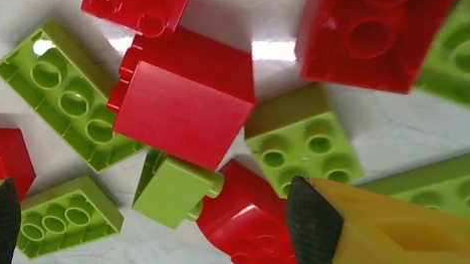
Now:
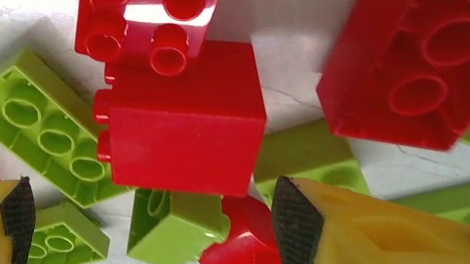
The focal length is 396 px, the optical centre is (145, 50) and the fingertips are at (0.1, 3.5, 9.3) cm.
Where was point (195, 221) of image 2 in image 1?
[187, 167]
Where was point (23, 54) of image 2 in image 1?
[49, 23]
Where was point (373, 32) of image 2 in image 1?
out of view
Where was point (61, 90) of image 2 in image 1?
[80, 57]
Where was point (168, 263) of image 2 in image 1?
[169, 221]
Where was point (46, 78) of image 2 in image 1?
[67, 45]
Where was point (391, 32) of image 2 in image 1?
out of view
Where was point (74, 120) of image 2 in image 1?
[89, 82]
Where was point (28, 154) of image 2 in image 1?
[50, 116]
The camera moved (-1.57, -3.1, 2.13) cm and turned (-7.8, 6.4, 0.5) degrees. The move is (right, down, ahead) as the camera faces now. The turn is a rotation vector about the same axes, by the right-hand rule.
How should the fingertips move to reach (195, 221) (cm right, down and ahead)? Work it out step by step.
In image 1: (187, 167)
Lens distortion: small
Corrected for the turn = (187, 167) rotated by (7.8, -6.4, -0.5) degrees = (143, 110)
Shift in y = 110 − 221 = -111 px
Pixels from centre = 110 − 50 = 60 px
Depth = (focal length × move down − pixels from centre × move ahead) ÷ shift = (396 × (-3.1) − 60 × 2.13) ÷ (-111) = (-1227.6 − 127.8) ÷ (-111) = -1355.4 ÷ (-111) = 12.2 cm
Right of the camera = (x − centre x) × depth ÷ focal length = (195 − 145) × 12.2 ÷ 396 = 1.5 cm
Down from the camera = (y − centre y) × depth ÷ focal length = (221 − 50) × 12.2 ÷ 396 = 5.3 cm
From the fingertips = (right, down, depth) − fingertips = (1.5, 5.3, 12.2) − (0.1, 3.5, 9.3) = (1.4, 1.8, 2.9) cm
Between the fingers? no
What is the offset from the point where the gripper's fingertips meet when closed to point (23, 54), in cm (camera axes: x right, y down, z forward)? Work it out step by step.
In image 1: (49, 23)
Lens distortion: small
Corrected for the turn = (49, 23) rotated by (7.8, -6.4, -0.5) degrees = (-2, -33)
Shift in y = -33 − 54 = -87 px
Pixels from centre = -33 − 50 = -83 px
Depth = (focal length × move down − pixels from centre × move ahead) ÷ shift = (396 × (-3.1) − (-83) × 2.13) ÷ (-87) = (-1227.6 − (-176.79)) ÷ (-87) = -1050.81 ÷ (-87) = 12.1 cm
Right of the camera = (x − centre x) × depth ÷ focal length = (23 − 145) × 12.1 ÷ 396 = -3.7 cm
Down from the camera = (y − centre y) × depth ÷ focal length = (54 − 50) × 12.1 ÷ 396 = 0.1 cm
From the fingertips = (right, down, depth) − fingertips = (-3.7, 0.1, 12.1) − (0.1, 3.5, 9.3) = (-3.8, -3.4, 2.8) cm
Between the fingers? no
